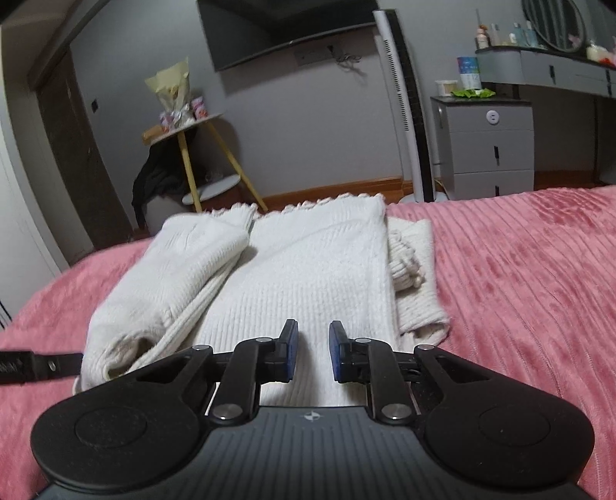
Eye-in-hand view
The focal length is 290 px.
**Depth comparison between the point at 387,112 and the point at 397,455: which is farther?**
the point at 387,112

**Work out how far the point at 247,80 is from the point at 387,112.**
approx. 84 centimetres

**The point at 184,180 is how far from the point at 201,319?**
approx. 168 centimetres

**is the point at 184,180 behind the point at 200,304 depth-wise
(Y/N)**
Y

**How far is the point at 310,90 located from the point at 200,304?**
approx. 158 centimetres

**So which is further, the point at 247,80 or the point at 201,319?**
the point at 247,80

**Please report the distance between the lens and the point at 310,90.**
approx. 141 centimetres

